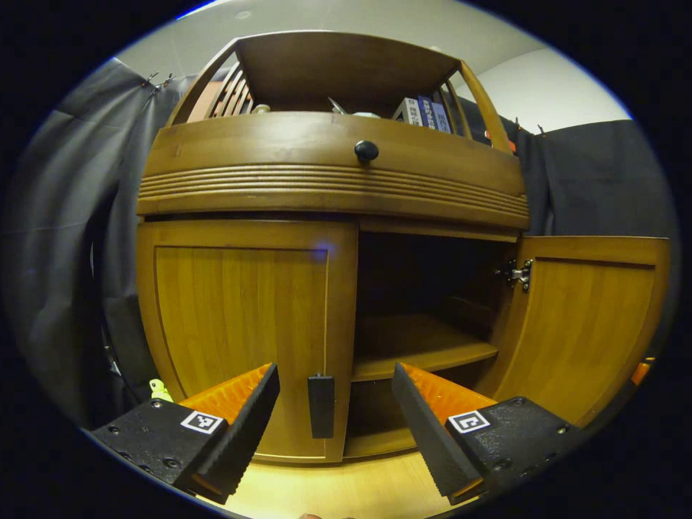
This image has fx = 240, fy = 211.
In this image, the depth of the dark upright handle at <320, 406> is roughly 0.241 m.
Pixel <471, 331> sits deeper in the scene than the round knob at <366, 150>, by 0.173 m.
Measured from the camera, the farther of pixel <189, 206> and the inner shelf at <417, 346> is the inner shelf at <417, 346>.
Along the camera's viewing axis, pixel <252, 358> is 0.232 m out.
